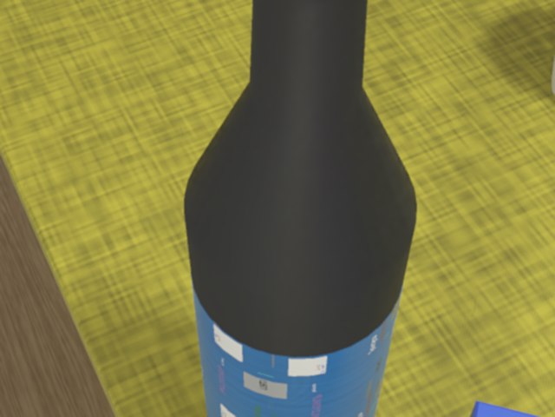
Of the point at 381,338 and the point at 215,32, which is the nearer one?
the point at 381,338

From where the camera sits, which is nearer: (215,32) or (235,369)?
(235,369)

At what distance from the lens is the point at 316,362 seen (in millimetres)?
319

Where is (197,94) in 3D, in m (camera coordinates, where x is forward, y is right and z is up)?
(0.593, -0.050, 0.071)

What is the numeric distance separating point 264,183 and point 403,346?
0.241 meters

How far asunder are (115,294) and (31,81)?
0.171 metres

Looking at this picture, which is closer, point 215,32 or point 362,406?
point 362,406

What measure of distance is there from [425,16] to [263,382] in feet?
1.226

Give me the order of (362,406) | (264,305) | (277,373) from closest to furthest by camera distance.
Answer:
(264,305)
(277,373)
(362,406)

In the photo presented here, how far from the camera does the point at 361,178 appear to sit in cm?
27.3

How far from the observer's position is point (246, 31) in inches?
24.71

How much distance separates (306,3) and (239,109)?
0.055m

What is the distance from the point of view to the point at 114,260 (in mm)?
518

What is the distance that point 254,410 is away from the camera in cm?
35.5

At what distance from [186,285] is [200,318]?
173 mm

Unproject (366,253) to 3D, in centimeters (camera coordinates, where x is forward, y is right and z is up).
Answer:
(28.5, 2.7, -1.3)

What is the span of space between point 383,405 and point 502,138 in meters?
0.193

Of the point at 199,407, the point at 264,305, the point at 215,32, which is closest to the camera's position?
the point at 264,305

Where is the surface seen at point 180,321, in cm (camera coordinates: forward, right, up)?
(49.6, -5.0, -5.9)

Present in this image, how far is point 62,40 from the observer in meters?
0.621

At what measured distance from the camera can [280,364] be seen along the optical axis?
1.051 feet

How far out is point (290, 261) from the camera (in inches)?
11.02

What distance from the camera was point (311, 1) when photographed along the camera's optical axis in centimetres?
22.4
